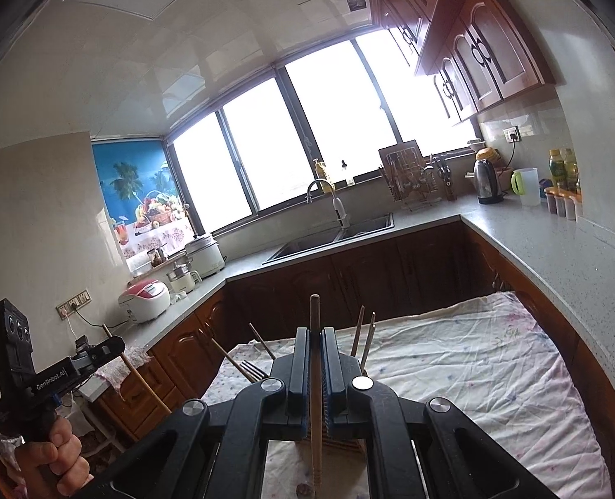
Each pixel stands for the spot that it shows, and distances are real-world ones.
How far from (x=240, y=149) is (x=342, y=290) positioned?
5.167 feet

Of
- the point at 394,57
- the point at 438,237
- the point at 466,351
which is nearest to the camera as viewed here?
the point at 466,351

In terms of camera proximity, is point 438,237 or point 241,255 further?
point 241,255

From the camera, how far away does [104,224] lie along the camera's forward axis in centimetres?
136.6

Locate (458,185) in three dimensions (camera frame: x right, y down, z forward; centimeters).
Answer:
(97.8, -43.4, 141.3)

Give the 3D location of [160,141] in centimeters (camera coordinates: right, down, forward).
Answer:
(-151.9, -114.8, 215.0)

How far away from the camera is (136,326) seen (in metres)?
1.26

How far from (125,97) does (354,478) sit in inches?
86.35

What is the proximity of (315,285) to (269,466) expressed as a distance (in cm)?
114.0

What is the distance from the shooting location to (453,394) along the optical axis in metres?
0.32

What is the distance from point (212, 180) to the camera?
2279mm

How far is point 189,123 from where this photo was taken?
6.911ft

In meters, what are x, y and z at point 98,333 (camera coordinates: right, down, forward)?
(-1.297, 0.479, 1.103)

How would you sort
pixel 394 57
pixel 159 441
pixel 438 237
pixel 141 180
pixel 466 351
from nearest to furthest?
pixel 159 441 < pixel 466 351 < pixel 438 237 < pixel 394 57 < pixel 141 180

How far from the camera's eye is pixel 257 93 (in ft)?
6.28

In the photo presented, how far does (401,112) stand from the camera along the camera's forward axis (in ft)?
5.41

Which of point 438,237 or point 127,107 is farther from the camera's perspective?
point 127,107

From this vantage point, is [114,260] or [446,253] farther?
[114,260]

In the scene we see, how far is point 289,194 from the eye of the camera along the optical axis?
212.5cm

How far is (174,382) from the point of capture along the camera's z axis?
3.307 feet

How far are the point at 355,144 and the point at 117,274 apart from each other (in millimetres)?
1977

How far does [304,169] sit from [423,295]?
4.435ft

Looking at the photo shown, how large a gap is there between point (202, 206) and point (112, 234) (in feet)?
3.54
